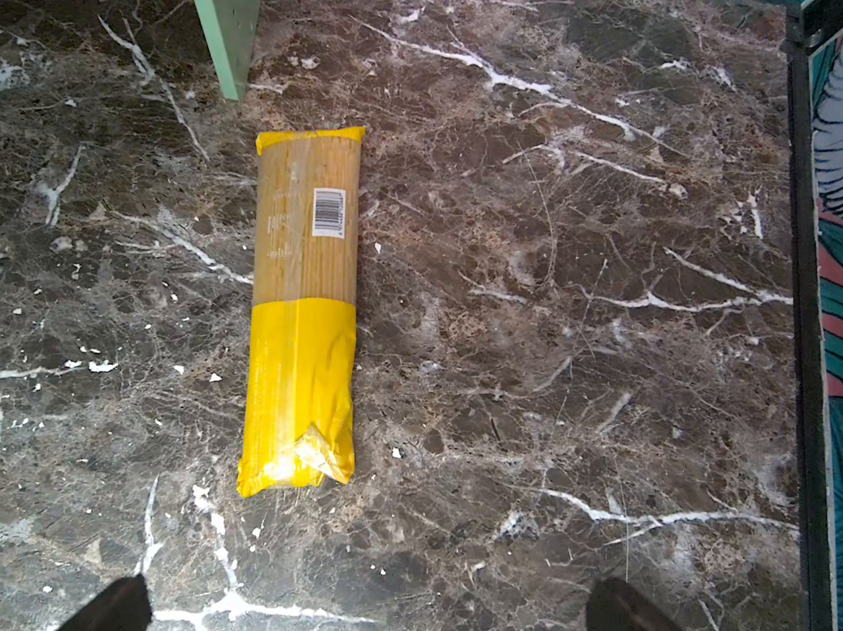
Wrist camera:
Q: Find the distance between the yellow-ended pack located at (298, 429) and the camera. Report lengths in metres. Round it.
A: The depth is 0.30 m.
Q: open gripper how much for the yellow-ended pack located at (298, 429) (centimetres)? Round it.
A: 8 cm or so.
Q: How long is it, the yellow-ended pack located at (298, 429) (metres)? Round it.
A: Estimated 0.26 m.
